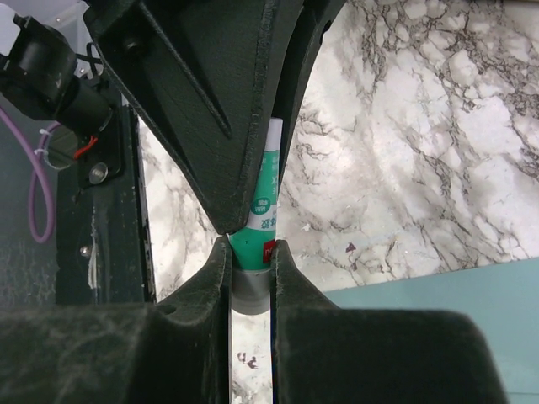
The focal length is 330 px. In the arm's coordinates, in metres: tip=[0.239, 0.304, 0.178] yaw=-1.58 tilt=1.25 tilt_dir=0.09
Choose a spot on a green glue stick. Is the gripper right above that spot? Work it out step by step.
Green glue stick: at (253, 243)
Going straight down, the gripper lands at: (259, 247)
Gap right in the image: about 0.005 m
Gap up in the image: about -0.003 m
Image right, in the arm's axes = (cos(yaw), sin(yaw)) = (cos(-1.58), sin(-1.58)) = (-0.009, -1.000)
Image up, in the arm's axes = (-sin(yaw), cos(yaw)) = (1.000, -0.009)
Move = gap right * image right + gap up * image up = 0.005 * (-0.009, -1.000) + (-0.003) * (1.000, -0.009) = (-0.003, -0.005) m
Target = tip + move = (0.239, 0.304) + (-0.003, -0.005) = (0.236, 0.299) m
Length of the move = sqrt((-0.003)^2 + (-0.005)^2) = 0.006 m
Lined up (within 0.02 m)? 0.006 < 0.02, so yes
